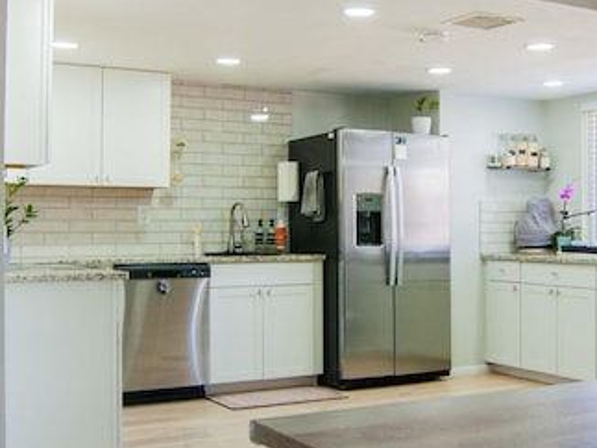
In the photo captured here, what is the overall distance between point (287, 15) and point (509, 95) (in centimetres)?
297

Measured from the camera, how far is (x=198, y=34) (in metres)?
4.87

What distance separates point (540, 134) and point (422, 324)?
1.98 metres

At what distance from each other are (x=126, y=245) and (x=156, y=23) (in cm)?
208

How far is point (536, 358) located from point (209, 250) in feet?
8.04

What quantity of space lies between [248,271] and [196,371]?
0.73m

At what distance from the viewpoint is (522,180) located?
7027 millimetres

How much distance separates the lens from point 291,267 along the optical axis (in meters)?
6.19

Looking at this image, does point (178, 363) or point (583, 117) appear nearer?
point (178, 363)

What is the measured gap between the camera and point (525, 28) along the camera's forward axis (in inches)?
179

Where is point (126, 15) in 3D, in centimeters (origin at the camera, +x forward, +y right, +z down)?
(449, -84, -102)

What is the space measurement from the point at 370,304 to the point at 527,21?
245cm

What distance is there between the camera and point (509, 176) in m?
6.96

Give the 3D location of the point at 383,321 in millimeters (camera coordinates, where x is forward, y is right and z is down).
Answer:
(6208, 590, 671)

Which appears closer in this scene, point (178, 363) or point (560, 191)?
point (178, 363)

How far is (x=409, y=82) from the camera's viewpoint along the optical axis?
6406 mm

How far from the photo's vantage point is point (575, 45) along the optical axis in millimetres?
4947

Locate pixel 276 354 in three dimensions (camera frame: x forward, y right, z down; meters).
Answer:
(6.13, -0.14, 0.88)

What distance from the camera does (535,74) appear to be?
594 centimetres

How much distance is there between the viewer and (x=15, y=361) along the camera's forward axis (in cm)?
376

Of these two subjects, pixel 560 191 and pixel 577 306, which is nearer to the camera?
pixel 577 306
